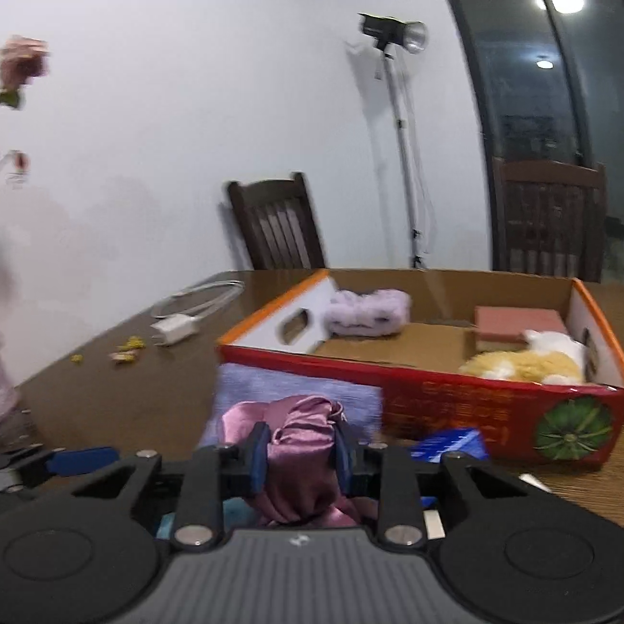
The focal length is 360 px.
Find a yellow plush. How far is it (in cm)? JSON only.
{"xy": [525, 363], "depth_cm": 22.4}
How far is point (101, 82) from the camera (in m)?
0.529
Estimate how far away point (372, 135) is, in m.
1.679
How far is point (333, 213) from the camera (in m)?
1.440
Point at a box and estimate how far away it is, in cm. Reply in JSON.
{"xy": [468, 398], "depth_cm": 20.9}
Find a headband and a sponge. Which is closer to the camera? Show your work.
Headband: pixel (369, 310), depth ≈ 40.6 cm
Sponge: pixel (518, 322), depth ≈ 32.3 cm
Comparison: 32.3 < 40.6
Closer: sponge
